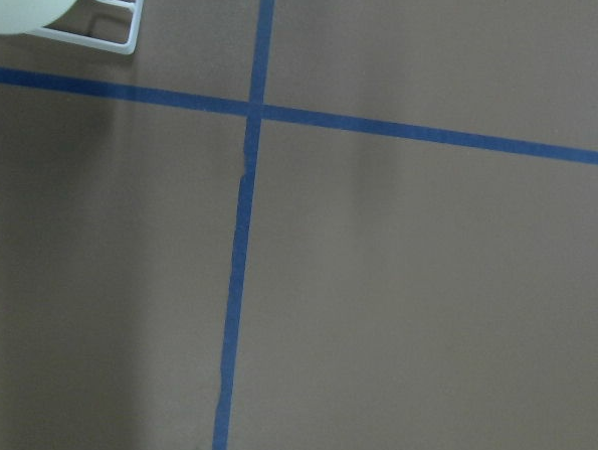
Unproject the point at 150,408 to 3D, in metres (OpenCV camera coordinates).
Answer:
(-0.100, 0.123, 0.310)

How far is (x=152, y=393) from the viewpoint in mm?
310

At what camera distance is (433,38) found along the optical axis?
333 millimetres

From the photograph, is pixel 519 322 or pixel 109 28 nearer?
pixel 109 28

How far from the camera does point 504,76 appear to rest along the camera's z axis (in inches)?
13.49

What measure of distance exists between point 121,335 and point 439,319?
0.733 ft

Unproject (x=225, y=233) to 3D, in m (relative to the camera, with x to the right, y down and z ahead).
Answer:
(-0.050, 0.005, 0.314)

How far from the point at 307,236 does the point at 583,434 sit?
27.0 centimetres

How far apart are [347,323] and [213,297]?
3.77 inches

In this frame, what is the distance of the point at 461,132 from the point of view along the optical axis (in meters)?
0.34

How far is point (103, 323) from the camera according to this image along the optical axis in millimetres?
303

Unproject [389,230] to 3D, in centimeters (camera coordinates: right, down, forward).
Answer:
(6.5, 0.4, 33.2)

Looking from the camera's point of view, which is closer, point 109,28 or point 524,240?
point 109,28

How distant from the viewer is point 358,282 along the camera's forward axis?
1.082 ft

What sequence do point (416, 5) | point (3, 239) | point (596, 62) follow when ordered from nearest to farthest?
point (3, 239), point (416, 5), point (596, 62)

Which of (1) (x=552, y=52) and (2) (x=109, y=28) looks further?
(1) (x=552, y=52)

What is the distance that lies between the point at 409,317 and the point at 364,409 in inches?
2.89

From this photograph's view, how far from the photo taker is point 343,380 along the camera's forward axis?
1.084ft

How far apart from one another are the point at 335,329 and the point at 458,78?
201mm

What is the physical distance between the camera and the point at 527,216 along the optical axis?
1.146ft

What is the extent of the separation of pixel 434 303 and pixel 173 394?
0.19 metres

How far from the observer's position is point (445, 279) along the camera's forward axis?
0.34m

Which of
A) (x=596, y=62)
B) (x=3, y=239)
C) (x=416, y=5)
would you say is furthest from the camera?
(x=596, y=62)
